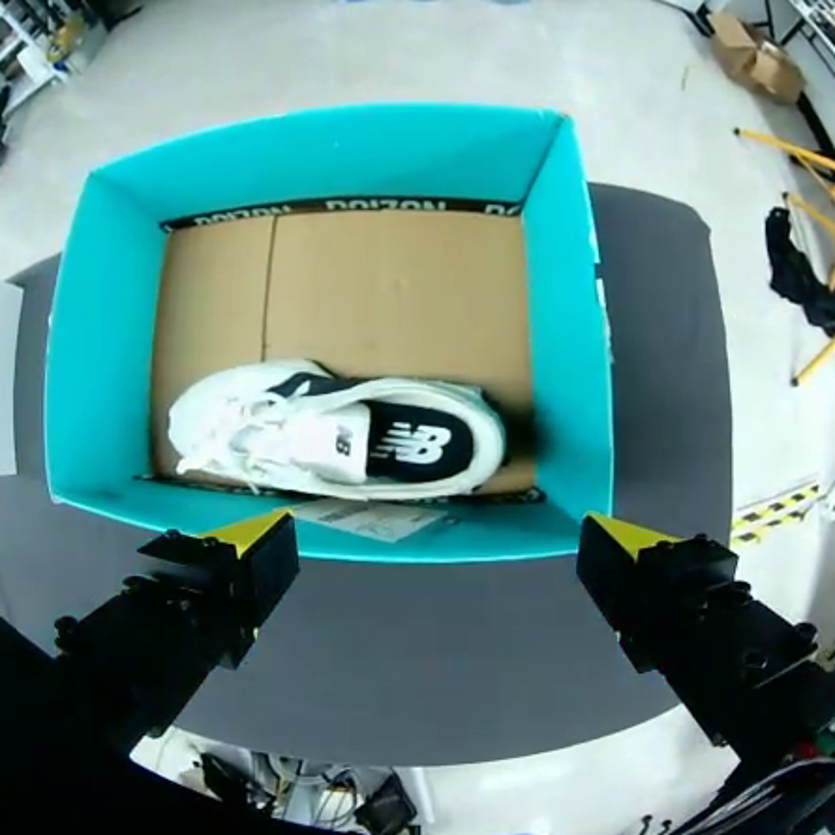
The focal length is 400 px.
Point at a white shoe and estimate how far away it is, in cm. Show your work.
Pixel: (280, 425)
Opposite edges: (329, 496), (343, 380)
Size in the image = sqrt((343 - 329)^2 + (496 - 380)^2) = 117 px
Physical size: about 8.2 cm
Depth = focal length * physical size / size in the image = 400 * 8.2 / 117 = 28.0 cm
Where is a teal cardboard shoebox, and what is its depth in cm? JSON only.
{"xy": [368, 241], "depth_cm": 36.3}
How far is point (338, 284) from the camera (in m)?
0.360
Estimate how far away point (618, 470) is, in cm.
35.6
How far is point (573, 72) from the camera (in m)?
1.266
